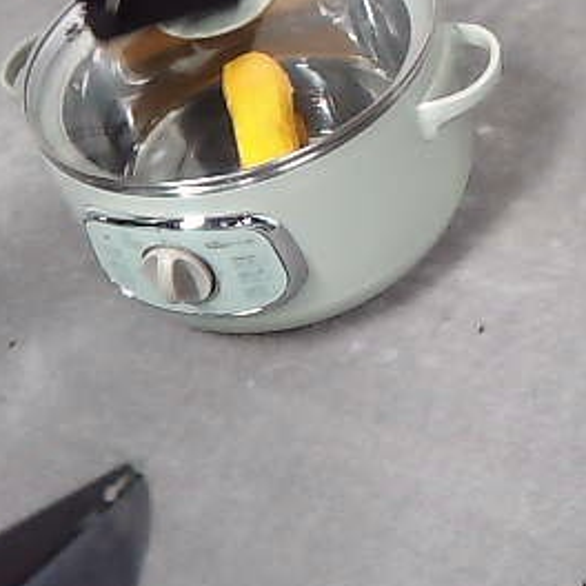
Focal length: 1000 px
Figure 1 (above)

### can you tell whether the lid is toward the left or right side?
left

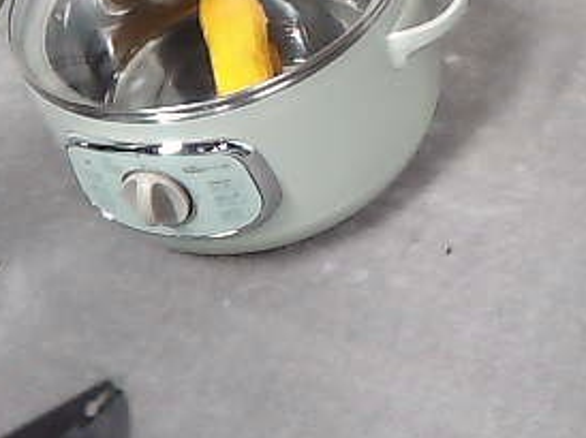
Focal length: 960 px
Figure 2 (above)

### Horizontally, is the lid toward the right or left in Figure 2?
left

